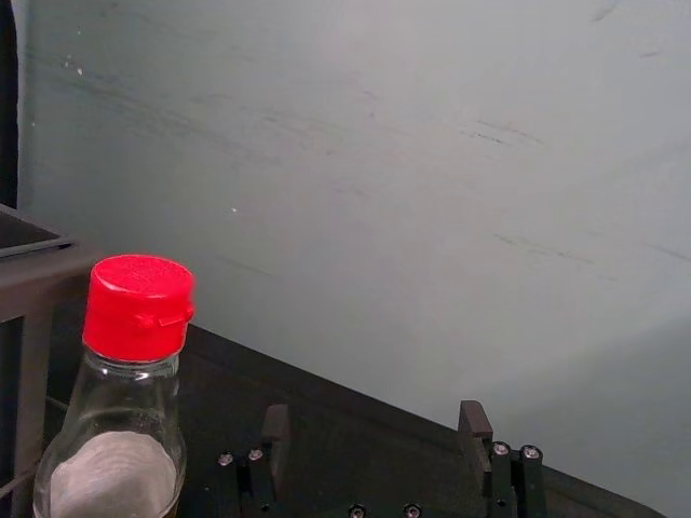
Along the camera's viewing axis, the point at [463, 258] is 64.1 cm out.
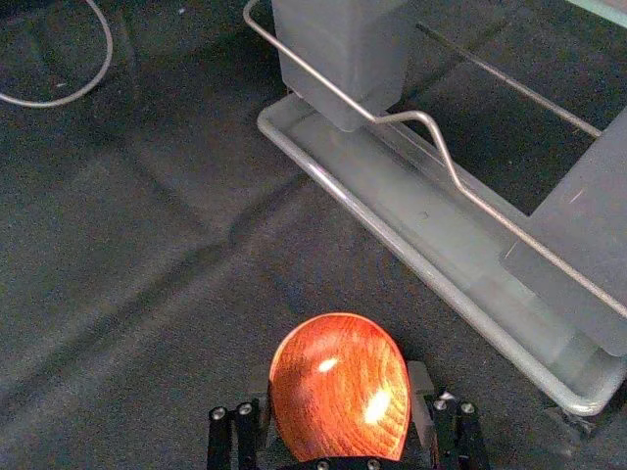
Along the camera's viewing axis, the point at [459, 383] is 19.4 cm out.
